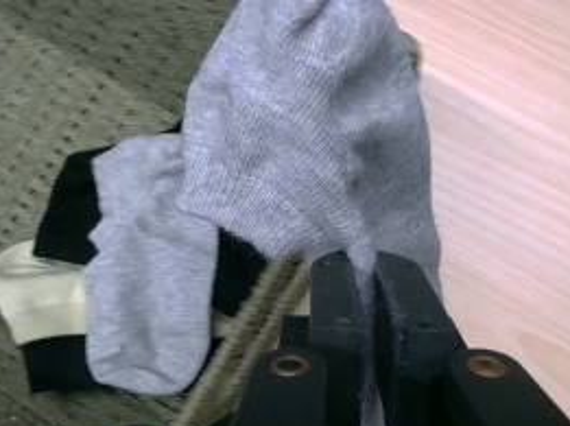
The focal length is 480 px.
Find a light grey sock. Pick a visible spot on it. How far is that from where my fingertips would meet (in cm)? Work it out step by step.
Where the fingertips would meet: at (357, 289), depth ≈ 11.2 cm
Light grey sock: at (149, 276), depth ≈ 25.7 cm
Ahead = object depth - fingertip depth = 25.7 - 11.2 = 14.5 cm
Right of the fingertips ≈ -10.1 cm
Down from the fingertips ≈ 0.1 cm
Total distance = √(ahead² + right² + down²) = √(14.5² + (-10.1)² + 0.1²) = 17.7 cm
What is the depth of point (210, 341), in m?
0.265
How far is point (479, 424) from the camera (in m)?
0.060
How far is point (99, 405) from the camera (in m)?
0.289
